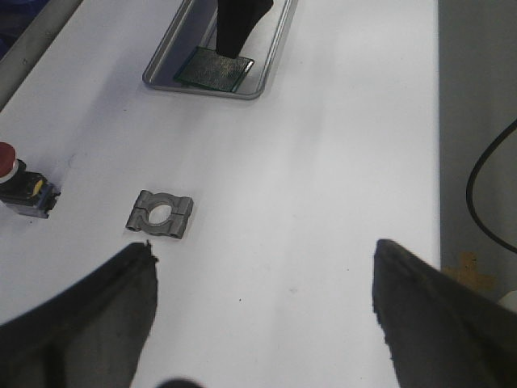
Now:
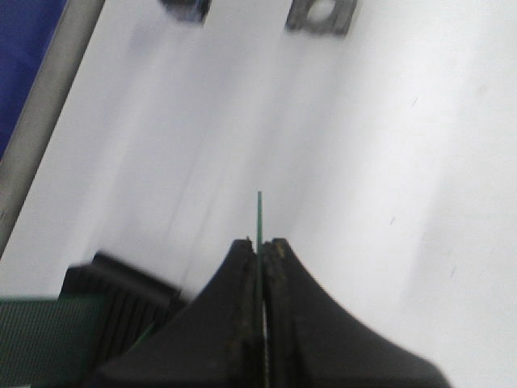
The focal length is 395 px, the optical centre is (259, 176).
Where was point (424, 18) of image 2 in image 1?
[245, 227]
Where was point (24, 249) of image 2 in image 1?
out of view
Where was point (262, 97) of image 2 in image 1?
hidden
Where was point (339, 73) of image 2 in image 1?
[174, 274]
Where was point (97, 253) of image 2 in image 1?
out of view
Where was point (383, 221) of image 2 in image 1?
out of view
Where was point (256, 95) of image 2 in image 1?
hidden
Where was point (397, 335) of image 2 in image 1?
out of view
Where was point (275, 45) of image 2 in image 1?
[115, 243]
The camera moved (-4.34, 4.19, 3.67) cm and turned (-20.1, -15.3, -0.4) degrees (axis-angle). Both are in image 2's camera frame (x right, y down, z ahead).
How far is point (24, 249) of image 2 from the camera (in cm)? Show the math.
In image 1: out of view, so can't triangulate
Depth by eye ~ 38.8 cm
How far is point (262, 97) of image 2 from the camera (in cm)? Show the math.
In image 1: hidden, so can't triangulate
Depth by eye ~ 34.0 cm
